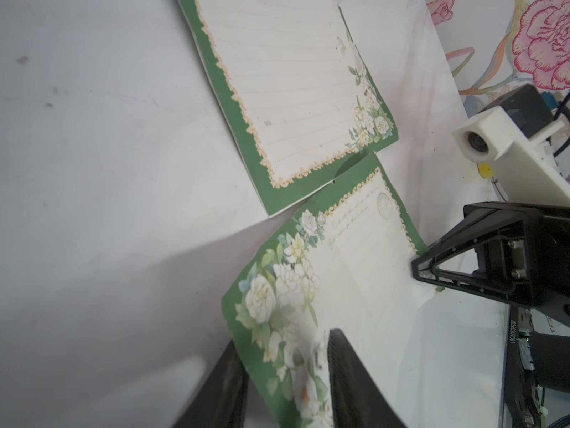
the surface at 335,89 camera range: 0.179 m
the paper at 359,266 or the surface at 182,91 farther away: The paper at 359,266
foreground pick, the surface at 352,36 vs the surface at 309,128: The surface at 309,128
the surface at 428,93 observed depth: 0.338 m
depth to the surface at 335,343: 0.086 m
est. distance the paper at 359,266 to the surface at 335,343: 0.077 m
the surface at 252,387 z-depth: 0.100 m
